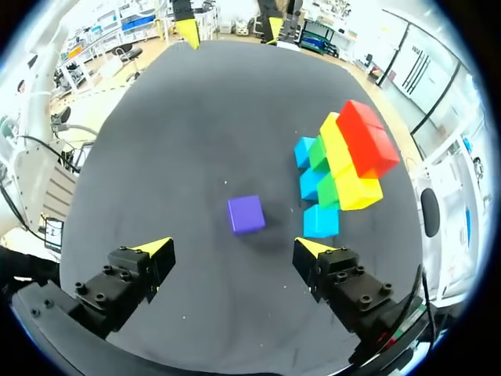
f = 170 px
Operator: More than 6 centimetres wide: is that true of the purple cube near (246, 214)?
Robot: no
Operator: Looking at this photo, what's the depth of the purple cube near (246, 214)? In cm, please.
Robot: 14.6
